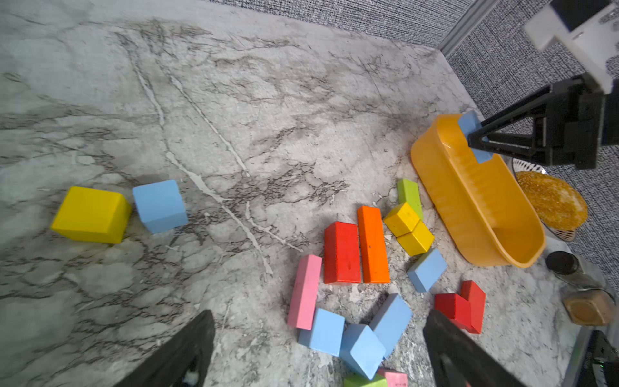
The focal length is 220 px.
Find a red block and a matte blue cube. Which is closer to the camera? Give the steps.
Red block: pixel (342, 265), depth ~ 21.5 cm
Matte blue cube: pixel (160, 204), depth ~ 16.9 cm
Compare the depths: 16.9 < 21.5
Answer: matte blue cube
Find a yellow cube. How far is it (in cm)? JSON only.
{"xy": [91, 218], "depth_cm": 14.9}
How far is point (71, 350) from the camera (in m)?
0.142
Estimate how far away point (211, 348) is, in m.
0.098
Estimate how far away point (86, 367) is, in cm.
14.2
